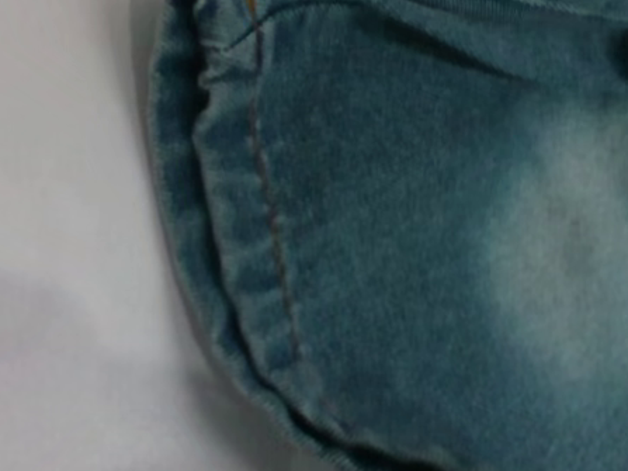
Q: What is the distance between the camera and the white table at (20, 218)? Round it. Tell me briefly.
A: Depth: 6 in.
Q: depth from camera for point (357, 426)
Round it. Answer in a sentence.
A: The depth is 8 in.
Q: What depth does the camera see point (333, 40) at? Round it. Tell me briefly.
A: Around 8 in.
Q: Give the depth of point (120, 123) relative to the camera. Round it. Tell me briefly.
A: Maybe 7 in.
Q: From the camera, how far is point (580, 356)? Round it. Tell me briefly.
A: Looks like 10 in.
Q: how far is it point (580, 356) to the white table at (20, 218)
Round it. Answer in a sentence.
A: That's roughly 7 in.
